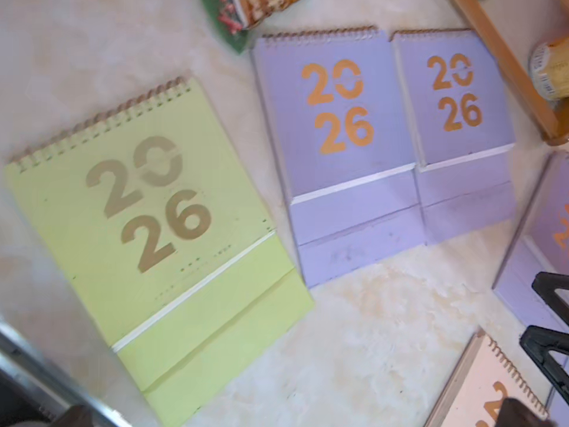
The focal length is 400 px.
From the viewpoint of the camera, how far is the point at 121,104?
0.998 ft

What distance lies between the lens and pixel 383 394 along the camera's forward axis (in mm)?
390

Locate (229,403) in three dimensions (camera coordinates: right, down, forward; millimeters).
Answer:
(-44, 144, 330)

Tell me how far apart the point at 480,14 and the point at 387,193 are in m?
0.236

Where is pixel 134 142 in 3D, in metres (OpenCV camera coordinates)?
(-0.114, -0.051, 0.299)

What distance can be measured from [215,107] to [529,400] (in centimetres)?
46.4

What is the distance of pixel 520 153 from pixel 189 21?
42.0 centimetres

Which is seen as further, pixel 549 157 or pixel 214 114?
pixel 549 157

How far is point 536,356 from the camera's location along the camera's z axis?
0.796 feet

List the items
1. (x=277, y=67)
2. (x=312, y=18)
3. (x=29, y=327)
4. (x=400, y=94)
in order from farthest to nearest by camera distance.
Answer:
(x=400, y=94) > (x=312, y=18) > (x=277, y=67) > (x=29, y=327)

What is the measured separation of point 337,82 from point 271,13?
85 mm

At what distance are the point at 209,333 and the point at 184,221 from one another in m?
0.086

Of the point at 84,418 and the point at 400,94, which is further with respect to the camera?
the point at 400,94

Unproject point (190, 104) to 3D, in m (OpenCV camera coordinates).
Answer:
(-0.076, -0.083, 0.316)

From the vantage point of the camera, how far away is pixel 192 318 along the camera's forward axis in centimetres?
31.6

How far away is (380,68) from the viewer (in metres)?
0.399

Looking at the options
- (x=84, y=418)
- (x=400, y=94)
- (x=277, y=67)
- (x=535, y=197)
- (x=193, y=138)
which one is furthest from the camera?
(x=535, y=197)

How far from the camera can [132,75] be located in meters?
0.308

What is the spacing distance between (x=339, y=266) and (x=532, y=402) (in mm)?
298

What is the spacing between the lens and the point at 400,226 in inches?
16.02

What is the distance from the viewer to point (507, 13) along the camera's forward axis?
48.7 centimetres

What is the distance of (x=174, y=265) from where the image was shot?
0.308 metres
